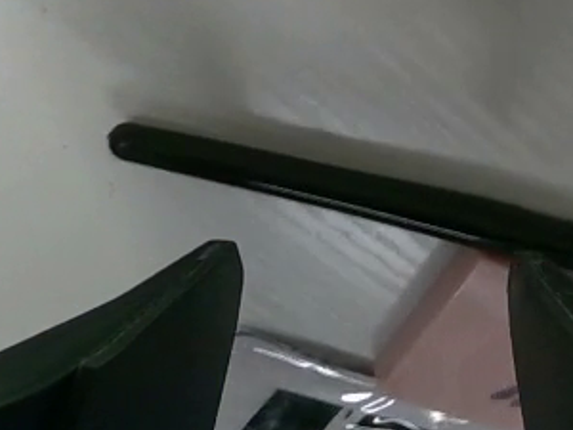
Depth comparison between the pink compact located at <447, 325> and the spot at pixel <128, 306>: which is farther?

The pink compact located at <447, 325>.

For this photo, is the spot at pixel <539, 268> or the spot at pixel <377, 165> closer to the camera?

The spot at pixel <539, 268>.

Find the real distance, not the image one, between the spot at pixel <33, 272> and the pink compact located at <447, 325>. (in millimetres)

101 mm.

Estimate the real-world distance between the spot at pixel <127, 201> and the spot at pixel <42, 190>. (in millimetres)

18 mm.

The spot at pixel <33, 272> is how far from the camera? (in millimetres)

188 mm.

